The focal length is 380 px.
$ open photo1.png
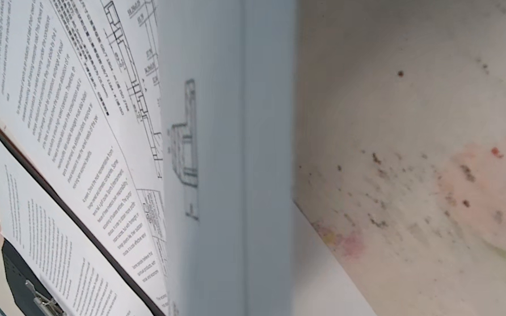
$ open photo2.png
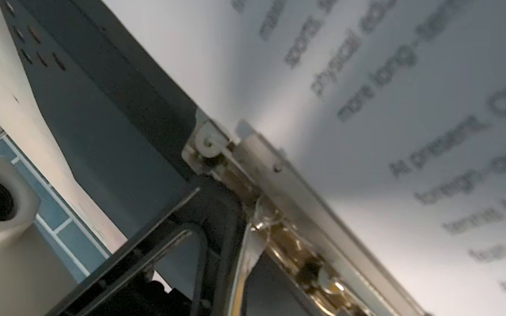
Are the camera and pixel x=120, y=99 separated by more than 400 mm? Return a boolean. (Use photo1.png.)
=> False
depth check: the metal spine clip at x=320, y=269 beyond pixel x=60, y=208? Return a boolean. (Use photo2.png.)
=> False
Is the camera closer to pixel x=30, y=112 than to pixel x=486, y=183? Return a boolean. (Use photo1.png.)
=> False
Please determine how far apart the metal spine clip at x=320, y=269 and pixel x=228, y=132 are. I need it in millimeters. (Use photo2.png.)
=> 44 mm
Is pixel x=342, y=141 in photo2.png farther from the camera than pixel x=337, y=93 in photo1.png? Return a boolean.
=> False
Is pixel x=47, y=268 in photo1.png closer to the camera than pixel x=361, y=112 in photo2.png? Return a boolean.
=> False
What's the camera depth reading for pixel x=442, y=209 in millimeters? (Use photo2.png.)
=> 70 mm
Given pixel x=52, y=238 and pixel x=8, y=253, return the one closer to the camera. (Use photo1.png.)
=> Pixel x=52, y=238
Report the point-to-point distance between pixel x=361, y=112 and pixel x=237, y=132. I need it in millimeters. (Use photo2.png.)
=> 38 mm
